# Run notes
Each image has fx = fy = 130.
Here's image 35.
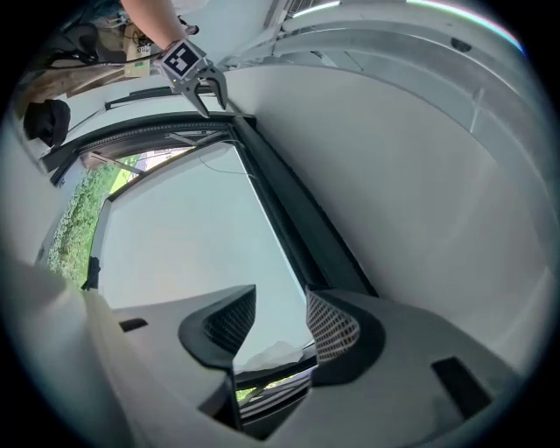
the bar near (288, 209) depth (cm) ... 26
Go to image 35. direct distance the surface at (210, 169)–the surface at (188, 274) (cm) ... 41
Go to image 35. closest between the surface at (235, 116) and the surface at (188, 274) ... surface at (188, 274)
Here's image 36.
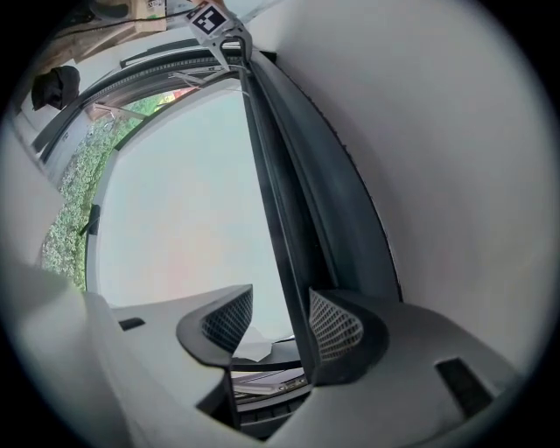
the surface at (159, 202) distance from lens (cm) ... 26
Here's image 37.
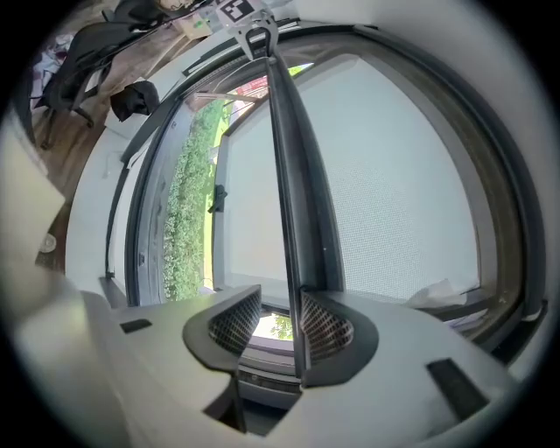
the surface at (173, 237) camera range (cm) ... 282
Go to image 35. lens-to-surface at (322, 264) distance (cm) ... 21
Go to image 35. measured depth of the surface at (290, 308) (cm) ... 27
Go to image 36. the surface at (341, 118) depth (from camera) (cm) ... 19
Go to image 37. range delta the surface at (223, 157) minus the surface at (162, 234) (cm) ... 27
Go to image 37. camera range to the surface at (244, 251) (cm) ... 44
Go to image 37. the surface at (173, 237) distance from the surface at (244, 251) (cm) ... 354
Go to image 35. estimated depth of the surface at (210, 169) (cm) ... 49
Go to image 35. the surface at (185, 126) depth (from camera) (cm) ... 40
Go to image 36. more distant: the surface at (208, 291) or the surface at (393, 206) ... surface at (208, 291)
